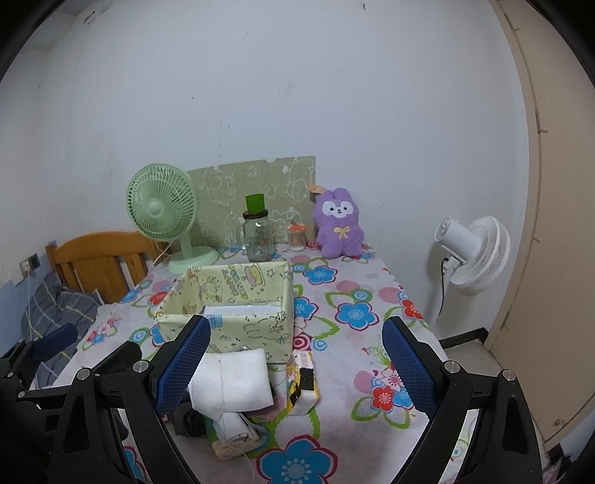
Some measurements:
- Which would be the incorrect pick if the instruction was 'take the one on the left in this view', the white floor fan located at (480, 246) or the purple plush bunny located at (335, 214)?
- the white floor fan
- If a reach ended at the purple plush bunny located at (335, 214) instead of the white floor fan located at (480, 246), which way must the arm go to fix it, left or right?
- right
